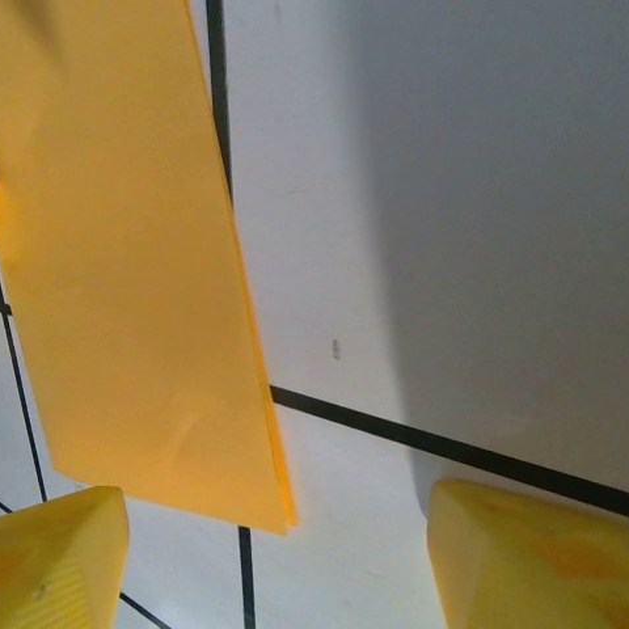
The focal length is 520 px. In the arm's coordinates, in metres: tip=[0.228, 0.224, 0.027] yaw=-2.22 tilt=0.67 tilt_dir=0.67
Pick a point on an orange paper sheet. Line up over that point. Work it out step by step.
Orange paper sheet: at (87, 95)
Spot straight below the gripper: (324, 467)
Gap right in the picture ≈ -0.060 m
Gap up in the picture ≈ 0.075 m
Picture right, in the arm's axes = (cos(yaw), sin(yaw)) = (cos(-2.22), sin(-2.22)) = (-0.605, -0.797)
Picture up, in the arm's axes = (-sin(yaw), cos(yaw)) = (0.797, -0.605)
Move = gap right · picture right + gap up · picture up = -0.060 · (-0.605, -0.797) + 0.075 · (0.797, -0.605) = (0.096, 0.002) m
New position = tip + move = (0.228, 0.224) + (0.096, 0.002) = (0.324, 0.226) m
Length of the move = √(0.096² + 0.002²) = 0.096 m
Already lined up (within 0.02 m)? 0.096 ≥ 0.02, so no
